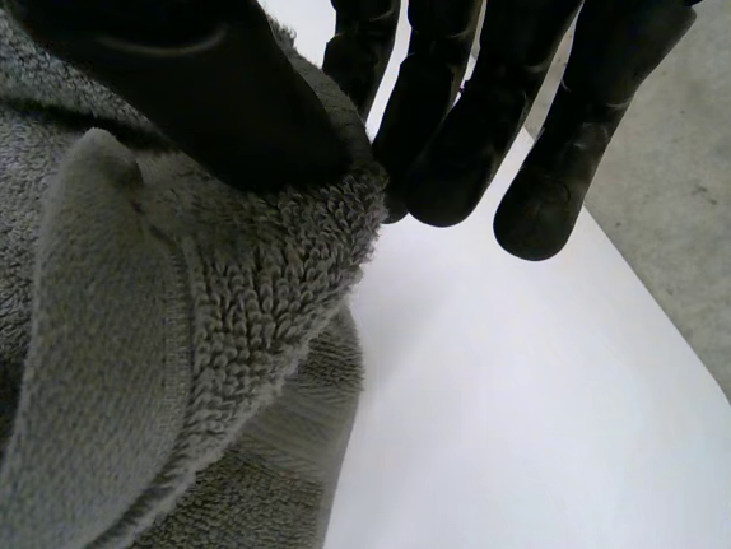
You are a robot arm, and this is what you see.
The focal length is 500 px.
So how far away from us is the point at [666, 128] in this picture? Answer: 52.2 centimeters.
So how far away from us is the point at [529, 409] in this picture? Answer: 34.7 centimeters.
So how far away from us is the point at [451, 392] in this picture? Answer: 31.5 centimeters.
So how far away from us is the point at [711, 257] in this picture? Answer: 53.7 centimeters.
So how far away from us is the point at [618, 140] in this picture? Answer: 55.4 centimeters.
